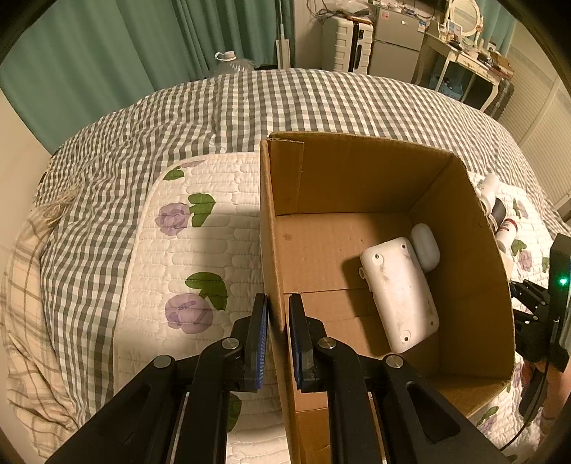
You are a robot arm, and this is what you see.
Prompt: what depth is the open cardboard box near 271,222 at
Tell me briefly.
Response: I'd estimate 122 mm.

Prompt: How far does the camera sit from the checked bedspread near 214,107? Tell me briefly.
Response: Estimated at 385 mm.

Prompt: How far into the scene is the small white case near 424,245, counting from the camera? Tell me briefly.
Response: 191 mm or so.

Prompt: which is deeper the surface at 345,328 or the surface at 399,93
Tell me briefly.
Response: I'd go with the surface at 399,93.

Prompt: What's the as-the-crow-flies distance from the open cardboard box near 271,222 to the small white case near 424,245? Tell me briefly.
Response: 163 mm

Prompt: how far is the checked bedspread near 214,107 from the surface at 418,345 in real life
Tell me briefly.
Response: Around 509 mm.

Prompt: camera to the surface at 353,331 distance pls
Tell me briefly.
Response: Close to 182 mm.

